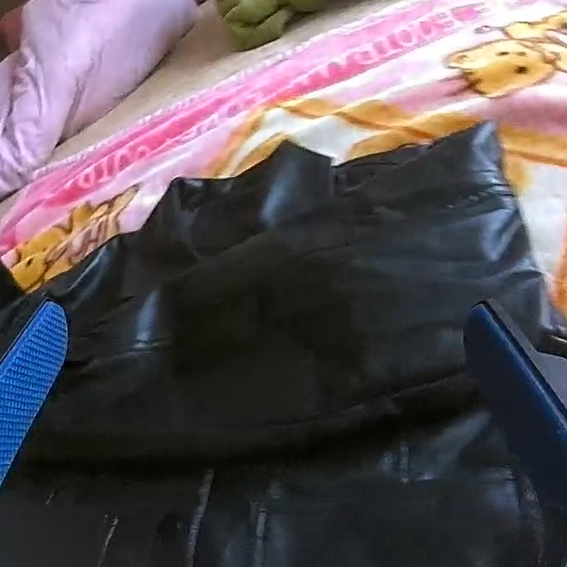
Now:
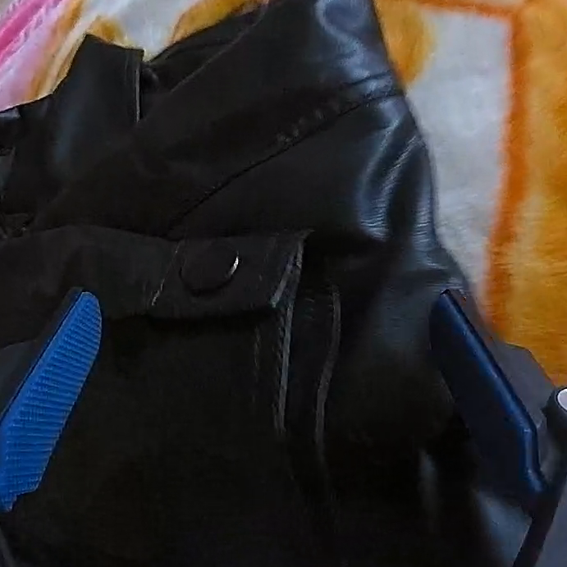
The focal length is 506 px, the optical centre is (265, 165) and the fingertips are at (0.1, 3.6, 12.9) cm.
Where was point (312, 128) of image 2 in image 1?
[469, 204]
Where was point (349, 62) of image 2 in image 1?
[489, 174]
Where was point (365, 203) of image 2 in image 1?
[496, 242]
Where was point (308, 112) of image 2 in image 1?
[467, 196]
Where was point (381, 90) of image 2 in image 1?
[505, 192]
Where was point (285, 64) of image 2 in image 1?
[454, 169]
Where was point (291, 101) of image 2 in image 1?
[457, 189]
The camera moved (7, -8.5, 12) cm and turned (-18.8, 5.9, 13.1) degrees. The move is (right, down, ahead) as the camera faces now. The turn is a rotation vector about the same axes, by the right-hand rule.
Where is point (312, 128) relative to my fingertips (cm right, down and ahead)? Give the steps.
In image 1: (469, 204)
Lens distortion: noticeable, but triangulation still works here
Without the rotation = (469, 204) rotated by (18.8, -5.9, -13.1) degrees = (402, -5)
Parallax in y = -5 - 128 = -133 px
Pixels from centre = -5 - 165 = -170 px
Depth = (focal length · move down - pixels from centre · move ahead) / parallax = (506 · (-8.5) - (-170) · 12) / (-133) = (-4301 - (-2040)) / (-133) = -2261 / (-133) = 17.0 cm
Right of the camera = (x - centre x) · depth / focal length = (312 - 265) · 17.0 / 506 = 1.6 cm
Down from the camera = (y - centre y) · depth / focal length = (128 - 165) · 17.0 / 506 = -1.2 cm
Offset = (right, down, depth) - fingertips = (1.6, -1.2, 17.0) - (0.1, 3.6, 12.9) = (1.5, -4.8, 4.1) cm
Would closing now pinch that exact spot? no
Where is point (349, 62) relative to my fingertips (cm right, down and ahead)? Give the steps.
In image 1: (489, 174)
Lens distortion: noticeable, but triangulation still works here
Without the rotation = (489, 174) rotated by (18.8, -5.9, -13.1) degrees = (418, -41)
Parallax in y = -41 - 62 = -103 px
Pixels from centre = -41 - 165 = -206 px
Depth = (focal length · move down - pixels from centre · move ahead) / parallax = (506 · (-8.5) - (-206) · 12) / (-103) = (-4301 - (-2472)) / (-103) = -1829 / (-103) = 17.8 cm
Right of the camera = (x - centre x) · depth / focal length = (349 - 265) · 17.8 / 506 = 3.0 cm
Down from the camera = (y - centre y) · depth / focal length = (62 - 165) · 17.8 / 506 = -3.6 cm
Offset = (right, down, depth) - fingertips = (3.0, -3.6, 17.8) - (0.1, 3.6, 12.9) = (2.9, -7.2, 4.9) cm
Would closing now pinch that exact spot? no
